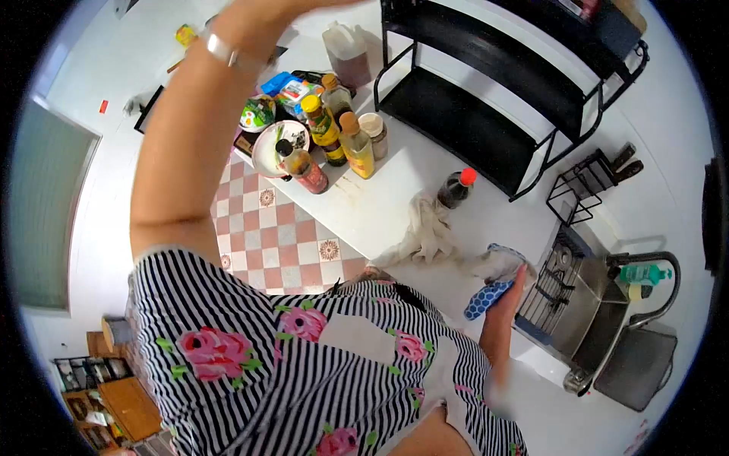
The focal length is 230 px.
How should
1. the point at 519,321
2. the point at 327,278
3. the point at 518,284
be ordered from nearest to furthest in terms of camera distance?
the point at 518,284 → the point at 519,321 → the point at 327,278

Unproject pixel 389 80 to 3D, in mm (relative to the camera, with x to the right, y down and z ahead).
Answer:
(83, -452, 685)

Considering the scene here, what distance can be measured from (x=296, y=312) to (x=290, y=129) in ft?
1.81

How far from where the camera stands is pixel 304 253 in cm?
147.5

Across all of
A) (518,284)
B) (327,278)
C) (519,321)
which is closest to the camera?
(518,284)

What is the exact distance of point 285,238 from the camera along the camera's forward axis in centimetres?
149.7

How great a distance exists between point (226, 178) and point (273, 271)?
34.86 inches

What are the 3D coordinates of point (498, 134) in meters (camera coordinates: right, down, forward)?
(0.420, -0.253, 0.615)

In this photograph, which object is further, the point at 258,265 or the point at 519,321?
the point at 258,265

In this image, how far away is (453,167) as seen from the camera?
613mm

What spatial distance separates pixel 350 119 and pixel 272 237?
1.30 meters

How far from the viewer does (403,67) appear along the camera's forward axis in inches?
26.31

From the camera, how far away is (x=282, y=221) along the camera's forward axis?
1.54m

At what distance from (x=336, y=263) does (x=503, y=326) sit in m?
1.18

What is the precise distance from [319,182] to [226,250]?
139.0 centimetres

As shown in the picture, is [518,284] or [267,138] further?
[267,138]

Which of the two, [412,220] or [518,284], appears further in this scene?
[412,220]

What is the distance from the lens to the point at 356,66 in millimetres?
617

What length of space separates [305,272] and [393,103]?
3.840 ft

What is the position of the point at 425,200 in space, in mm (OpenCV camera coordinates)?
(159, -38, 598)

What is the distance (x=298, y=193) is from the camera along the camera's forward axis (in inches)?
26.34

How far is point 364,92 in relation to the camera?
2.388 ft

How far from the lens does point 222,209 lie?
63.59 inches
